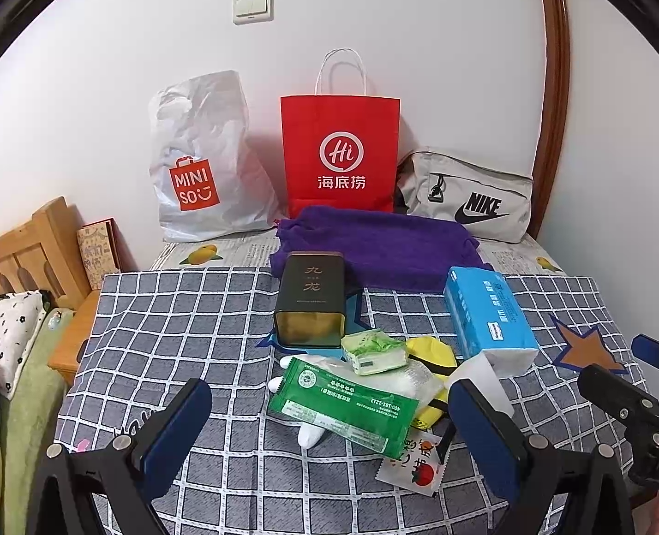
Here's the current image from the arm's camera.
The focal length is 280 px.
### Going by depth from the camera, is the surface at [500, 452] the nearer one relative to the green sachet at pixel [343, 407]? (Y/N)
Y

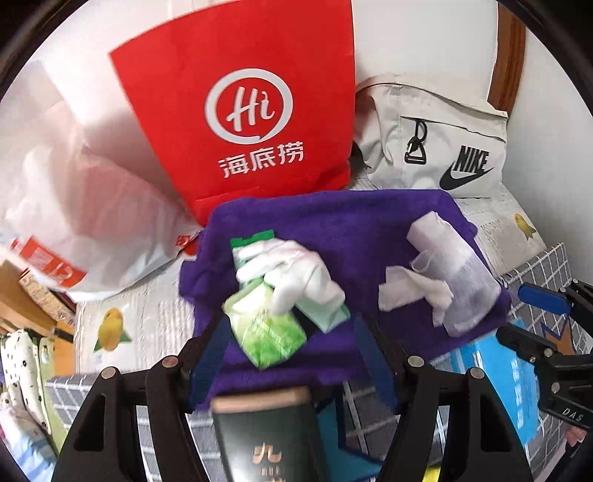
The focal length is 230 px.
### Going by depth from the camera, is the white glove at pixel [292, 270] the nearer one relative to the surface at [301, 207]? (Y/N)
Y

